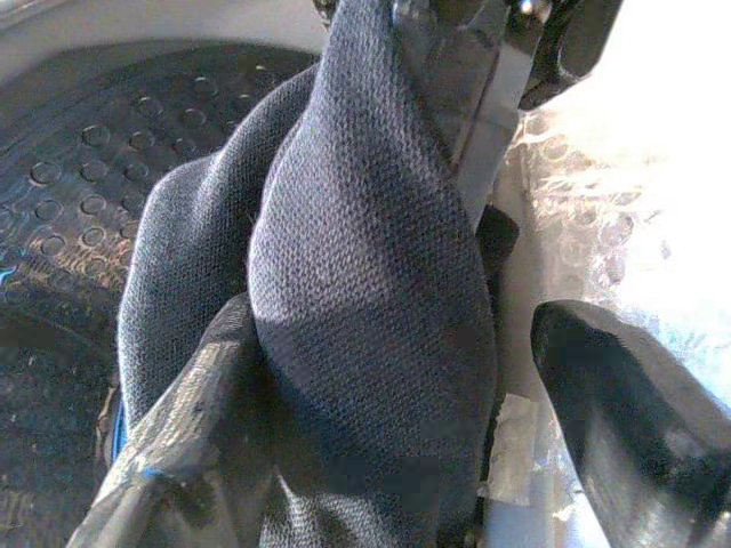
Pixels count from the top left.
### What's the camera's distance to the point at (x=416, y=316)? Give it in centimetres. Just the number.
7.1

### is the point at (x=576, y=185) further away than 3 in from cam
yes

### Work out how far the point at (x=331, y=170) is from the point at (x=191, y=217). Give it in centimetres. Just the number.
4.7

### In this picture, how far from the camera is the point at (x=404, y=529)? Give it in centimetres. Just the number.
8.2

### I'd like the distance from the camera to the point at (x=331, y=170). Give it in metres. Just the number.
0.071

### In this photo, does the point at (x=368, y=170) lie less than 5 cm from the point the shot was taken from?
no

